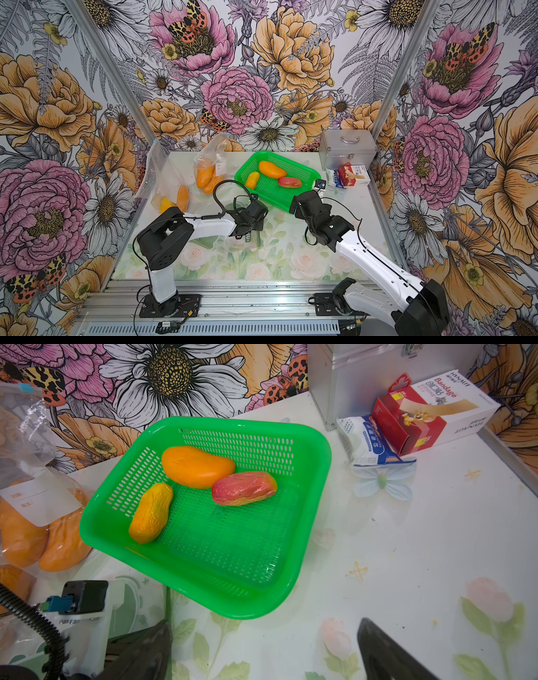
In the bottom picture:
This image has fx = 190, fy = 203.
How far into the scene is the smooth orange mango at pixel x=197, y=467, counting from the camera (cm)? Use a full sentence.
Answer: The smooth orange mango at pixel x=197, y=467 appears at a camera distance of 35.0cm.
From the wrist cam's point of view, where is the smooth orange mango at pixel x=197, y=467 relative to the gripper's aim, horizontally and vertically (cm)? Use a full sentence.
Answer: Lining the jaws up with the smooth orange mango at pixel x=197, y=467 requires a translation of 12.6cm left and 1.2cm up.
